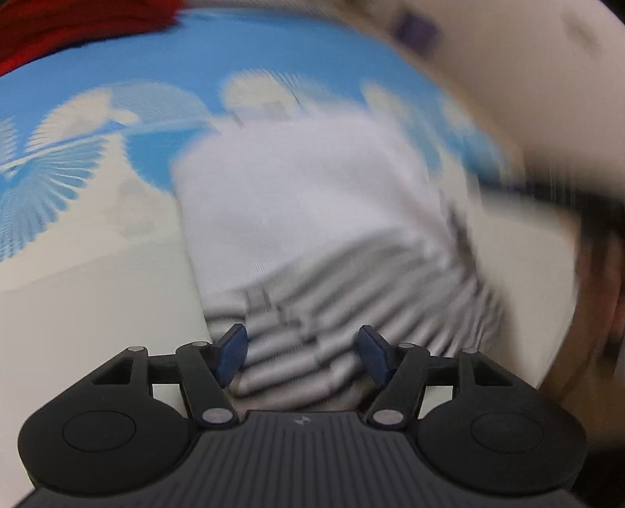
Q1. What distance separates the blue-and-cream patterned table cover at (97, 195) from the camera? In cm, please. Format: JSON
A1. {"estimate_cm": 22.3}

